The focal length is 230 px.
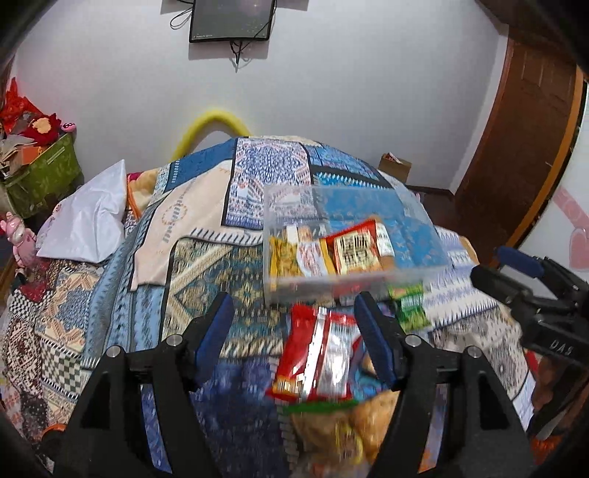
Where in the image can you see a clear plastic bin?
(416, 273)

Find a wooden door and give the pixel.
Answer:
(523, 147)

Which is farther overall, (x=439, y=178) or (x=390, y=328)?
(x=439, y=178)

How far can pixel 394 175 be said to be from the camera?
1.258 m

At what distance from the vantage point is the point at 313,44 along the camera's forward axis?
0.870 metres

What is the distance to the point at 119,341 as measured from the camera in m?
0.222

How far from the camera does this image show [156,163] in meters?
1.143

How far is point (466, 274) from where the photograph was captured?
348 mm

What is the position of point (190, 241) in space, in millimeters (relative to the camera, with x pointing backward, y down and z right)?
(-316, 5, -157)

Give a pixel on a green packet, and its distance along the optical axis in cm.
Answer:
[410,305], 26.3 cm

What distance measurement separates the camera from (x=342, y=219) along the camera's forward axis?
0.396m

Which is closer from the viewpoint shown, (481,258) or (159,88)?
(159,88)

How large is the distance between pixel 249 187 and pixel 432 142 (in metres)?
1.716

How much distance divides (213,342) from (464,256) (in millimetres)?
514

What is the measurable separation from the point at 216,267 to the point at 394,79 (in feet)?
4.840

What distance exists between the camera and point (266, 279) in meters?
0.229

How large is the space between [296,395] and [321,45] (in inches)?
54.36

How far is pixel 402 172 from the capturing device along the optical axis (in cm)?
122.0

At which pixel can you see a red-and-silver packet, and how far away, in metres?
(317, 357), 0.210 metres

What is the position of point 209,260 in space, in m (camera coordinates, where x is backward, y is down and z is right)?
(-0.322, 0.034, -0.128)

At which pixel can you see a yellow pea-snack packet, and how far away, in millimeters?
[291,257], 274 millimeters

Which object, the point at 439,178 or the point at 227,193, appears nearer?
the point at 227,193

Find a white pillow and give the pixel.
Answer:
(88, 221)
